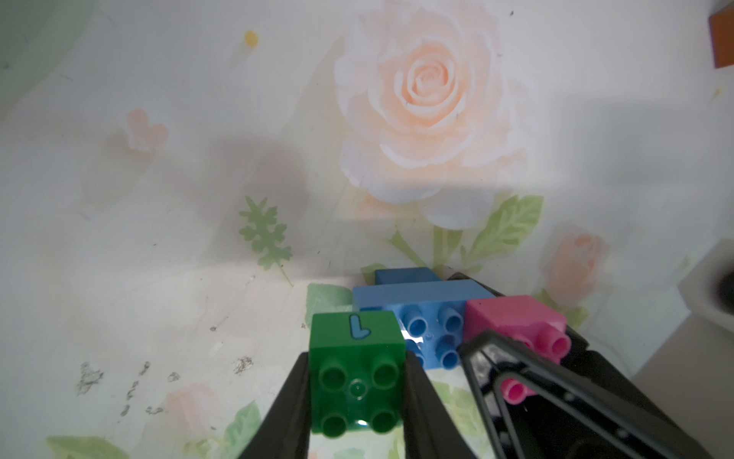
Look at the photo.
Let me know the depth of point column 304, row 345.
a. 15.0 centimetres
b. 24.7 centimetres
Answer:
a.
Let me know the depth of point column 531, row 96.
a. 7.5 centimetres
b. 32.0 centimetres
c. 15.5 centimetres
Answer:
c.
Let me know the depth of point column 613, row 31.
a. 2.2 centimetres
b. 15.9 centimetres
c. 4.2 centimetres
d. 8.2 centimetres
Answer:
b.
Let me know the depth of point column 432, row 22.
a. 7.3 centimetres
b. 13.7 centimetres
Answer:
b.
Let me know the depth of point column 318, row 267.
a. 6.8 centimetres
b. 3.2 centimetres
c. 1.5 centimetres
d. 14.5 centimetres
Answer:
d.
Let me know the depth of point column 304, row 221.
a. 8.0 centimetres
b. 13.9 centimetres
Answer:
b.
